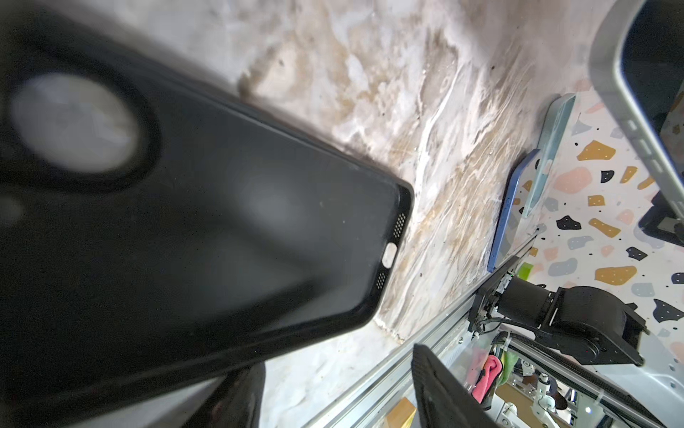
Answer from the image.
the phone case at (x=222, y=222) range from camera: 0.069 m.
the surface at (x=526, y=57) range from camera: 0.187 m.
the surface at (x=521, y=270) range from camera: 0.628 m.
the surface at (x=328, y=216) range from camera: 0.097 m.
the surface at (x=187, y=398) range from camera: 0.079 m.
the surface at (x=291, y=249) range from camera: 0.089 m.
